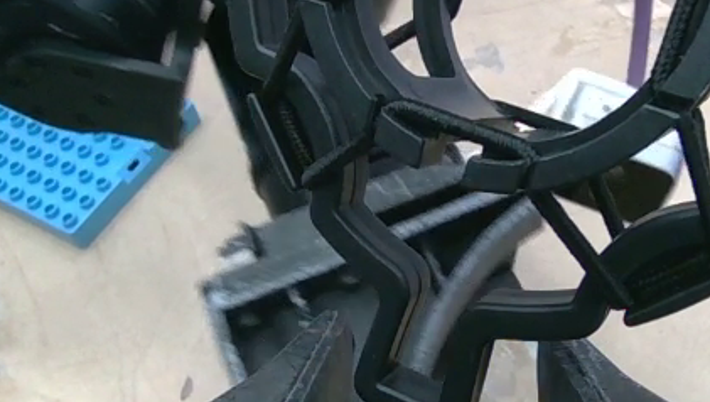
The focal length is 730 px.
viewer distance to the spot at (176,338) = 0.460 m.
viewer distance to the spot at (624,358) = 0.409 m.
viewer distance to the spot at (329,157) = 0.109 m.
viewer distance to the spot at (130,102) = 0.262 m.
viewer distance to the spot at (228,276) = 0.209 m.
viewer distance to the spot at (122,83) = 0.256 m.
